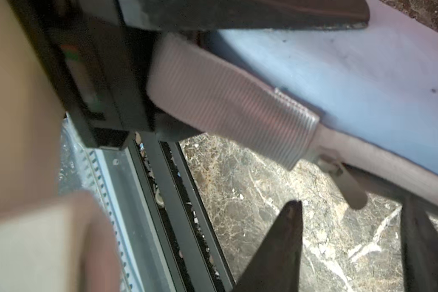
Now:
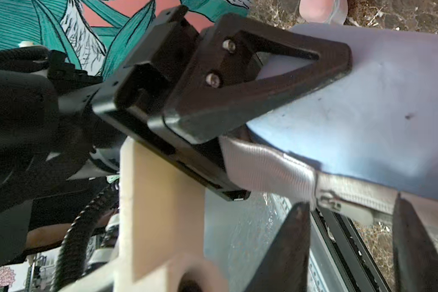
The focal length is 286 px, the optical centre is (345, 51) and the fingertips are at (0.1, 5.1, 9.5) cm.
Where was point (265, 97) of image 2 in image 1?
[276, 7]
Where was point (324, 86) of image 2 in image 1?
[338, 29]
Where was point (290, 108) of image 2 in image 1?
[293, 36]
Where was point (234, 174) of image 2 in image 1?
[169, 94]
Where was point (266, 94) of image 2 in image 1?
[278, 4]
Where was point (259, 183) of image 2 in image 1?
[213, 117]
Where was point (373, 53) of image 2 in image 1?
[385, 20]
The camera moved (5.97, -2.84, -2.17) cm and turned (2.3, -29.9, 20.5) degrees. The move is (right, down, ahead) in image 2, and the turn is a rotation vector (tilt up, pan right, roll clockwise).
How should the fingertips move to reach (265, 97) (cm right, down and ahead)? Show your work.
In image 1: (276, 7)
Lens distortion: small
Without the rotation = (276, 7) rotated by (-2.3, 29.9, -20.5) degrees = (416, 19)
Shift in x = 416 - 265 = 151 px
Pixels from centre = 416 - 345 = 71 px
Depth = (focal length · move right - pixels from centre · move ahead) / shift = (286 · 5.97 - 71 · (-2.17)) / 151 = (1707.42 - (-154.07)) / 151 = 1861.49 / 151 = 12.3 cm
Right of the camera ≈ -3.4 cm
Down from the camera ≈ 1.8 cm
Offset = (right, down, depth) - fingertips = (-3.4, 1.8, 12.3) - (0.1, 5.1, 9.5) = (-3.5, -3.3, 2.8) cm
Is that point where the fingertips would close? no
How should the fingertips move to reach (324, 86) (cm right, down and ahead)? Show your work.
In image 1: (338, 29)
Lens distortion: small
Without the rotation = (338, 29) rotated by (-2.3, 29.9, -20.5) degrees = (490, 14)
Shift in x = 490 - 324 = 166 px
Pixels from centre = 490 - 345 = 145 px
Depth = (focal length · move right - pixels from centre · move ahead) / shift = (286 · 5.97 - 145 · (-2.17)) / 166 = (1707.42 - (-314.65)) / 166 = 2022.07 / 166 = 12.2 cm
Right of the camera = (x - centre x) · depth / focal length = (324 - 345) · 12.2 / 286 = -0.9 cm
Down from the camera = (y - centre y) · depth / focal length = (86 - 51) · 12.2 / 286 = 1.5 cm
Offset = (right, down, depth) - fingertips = (-0.9, 1.5, 12.2) - (0.1, 5.1, 9.5) = (-1.0, -3.6, 2.7) cm
Is that point where the fingertips would close? no
